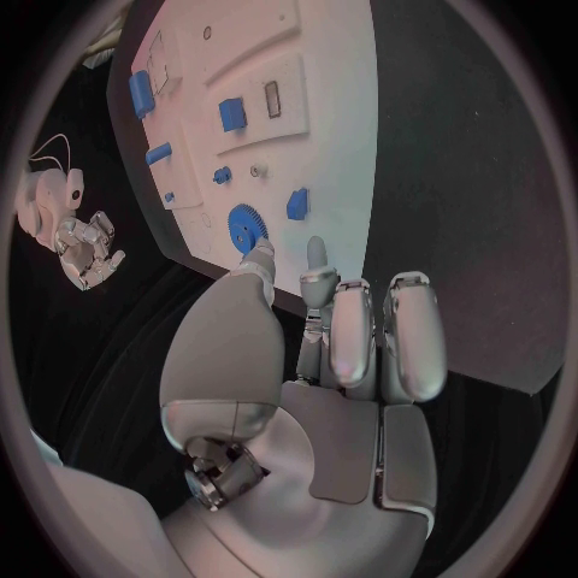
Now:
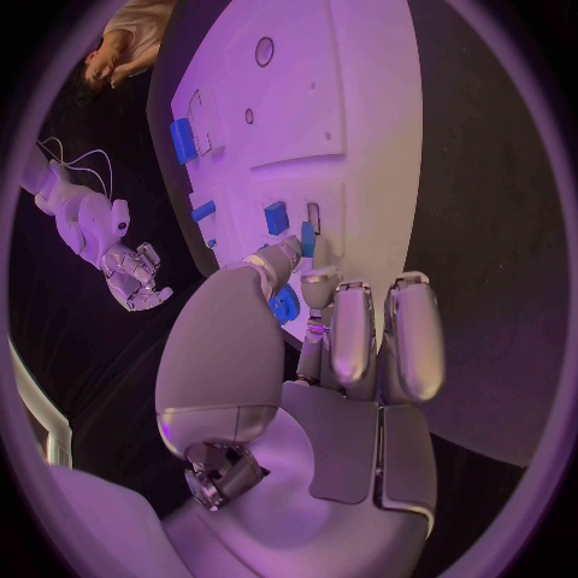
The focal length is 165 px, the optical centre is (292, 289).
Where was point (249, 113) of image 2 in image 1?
[207, 30]
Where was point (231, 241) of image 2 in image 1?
[189, 181]
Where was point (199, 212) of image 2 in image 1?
[152, 154]
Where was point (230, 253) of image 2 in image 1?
[189, 199]
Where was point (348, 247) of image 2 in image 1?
[313, 121]
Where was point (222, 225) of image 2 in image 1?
[179, 169]
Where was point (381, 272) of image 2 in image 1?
[353, 139]
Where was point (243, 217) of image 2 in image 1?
[200, 145]
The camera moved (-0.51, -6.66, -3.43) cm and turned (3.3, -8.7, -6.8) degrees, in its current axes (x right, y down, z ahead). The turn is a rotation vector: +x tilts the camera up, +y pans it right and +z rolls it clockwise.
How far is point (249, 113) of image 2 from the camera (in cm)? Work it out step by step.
In image 1: (207, 30)
Lens distortion: too large to triangulate
Depth ≈ 11.9 cm
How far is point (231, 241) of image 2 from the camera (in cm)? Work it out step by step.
In image 1: (189, 181)
Lens distortion: too large to triangulate
Depth ≈ 25.4 cm
